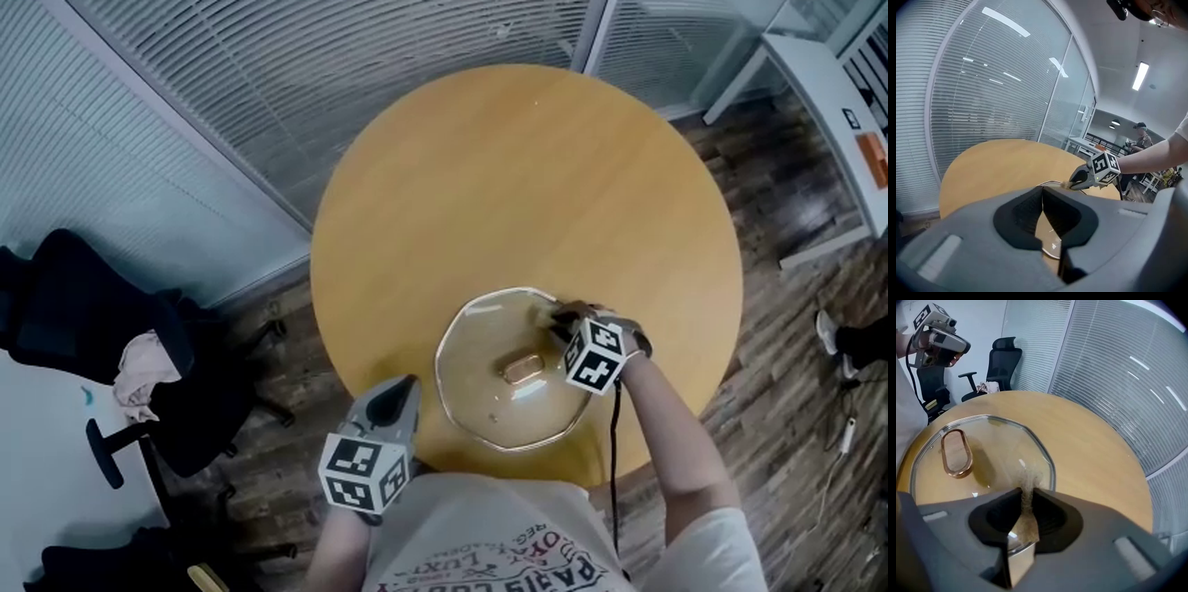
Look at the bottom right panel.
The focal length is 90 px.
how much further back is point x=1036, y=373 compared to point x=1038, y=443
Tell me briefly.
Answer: by 53.4 cm
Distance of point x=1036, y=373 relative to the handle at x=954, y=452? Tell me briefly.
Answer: About 101.0 cm.
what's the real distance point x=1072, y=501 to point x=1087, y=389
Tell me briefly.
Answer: ~72.8 cm
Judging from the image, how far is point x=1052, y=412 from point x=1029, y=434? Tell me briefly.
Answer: About 18.3 cm, straight-line.
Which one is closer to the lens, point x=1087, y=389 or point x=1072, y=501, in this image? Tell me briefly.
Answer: Should be point x=1072, y=501.
